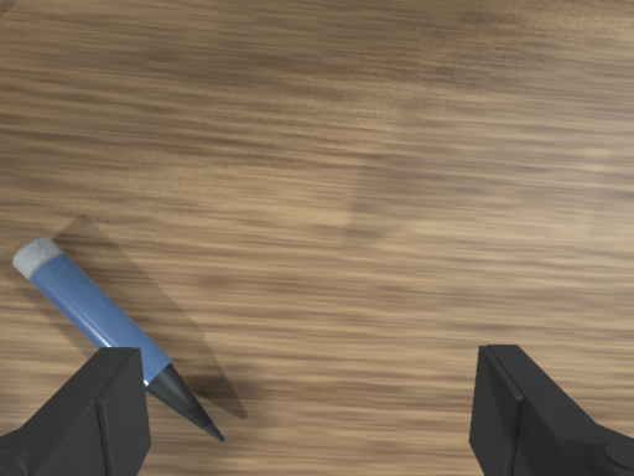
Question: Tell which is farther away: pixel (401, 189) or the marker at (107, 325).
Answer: pixel (401, 189)

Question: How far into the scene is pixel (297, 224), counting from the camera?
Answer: 16.2 cm

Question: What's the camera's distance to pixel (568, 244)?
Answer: 16.8 cm

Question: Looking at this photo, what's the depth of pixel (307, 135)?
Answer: 16.4 cm

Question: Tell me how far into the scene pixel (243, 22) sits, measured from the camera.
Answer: 16.5 cm

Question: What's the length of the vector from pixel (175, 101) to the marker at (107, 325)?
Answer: 7.7 cm

